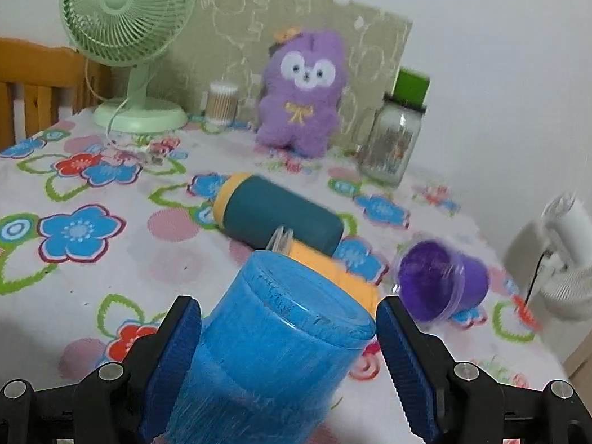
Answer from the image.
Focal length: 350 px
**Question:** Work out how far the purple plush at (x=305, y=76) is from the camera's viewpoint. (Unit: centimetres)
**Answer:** Depth: 53.2cm.

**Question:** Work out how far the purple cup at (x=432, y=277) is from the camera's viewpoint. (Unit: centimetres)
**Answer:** Depth: 31.3cm.

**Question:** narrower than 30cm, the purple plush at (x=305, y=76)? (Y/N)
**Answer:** Y

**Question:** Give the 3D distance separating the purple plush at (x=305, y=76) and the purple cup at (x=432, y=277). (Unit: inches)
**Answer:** They're about 14.8in apart.

